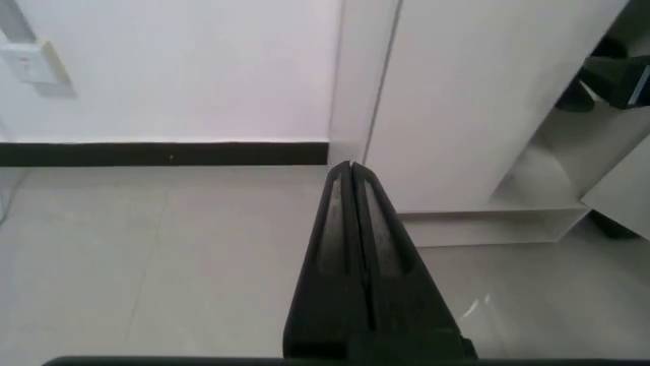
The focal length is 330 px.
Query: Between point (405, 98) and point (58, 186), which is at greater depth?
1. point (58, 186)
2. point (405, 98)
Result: 1. point (58, 186)
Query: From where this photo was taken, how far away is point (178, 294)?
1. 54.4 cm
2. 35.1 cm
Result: 1. 54.4 cm
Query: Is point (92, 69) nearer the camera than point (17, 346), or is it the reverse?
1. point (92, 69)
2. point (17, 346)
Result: 2. point (17, 346)
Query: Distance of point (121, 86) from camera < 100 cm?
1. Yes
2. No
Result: 1. Yes
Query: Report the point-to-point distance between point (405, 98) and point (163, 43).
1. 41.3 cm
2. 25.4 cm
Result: 1. 41.3 cm
